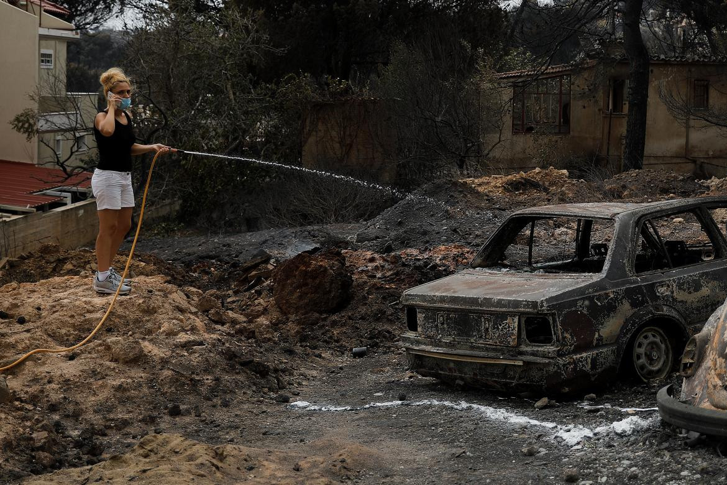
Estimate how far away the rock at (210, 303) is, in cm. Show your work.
Opposite edges: (196, 304), (222, 304)
True span ≈ 29.7 cm
Span in pixels = 222 - 196 = 26 px
Focal length ≈ 850 px
Distance from the camera = focal length × true span / span in pixels = 850 × 29.7 / 26 = 971.0 cm
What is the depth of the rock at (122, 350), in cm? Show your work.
Opposite edges: (106, 350), (144, 350)
True span ≈ 35.3 cm
Span in pixels = 144 - 106 = 38 px
Distance from the camera = focal length × true span / span in pixels = 850 × 35.3 / 38 = 789.6 cm
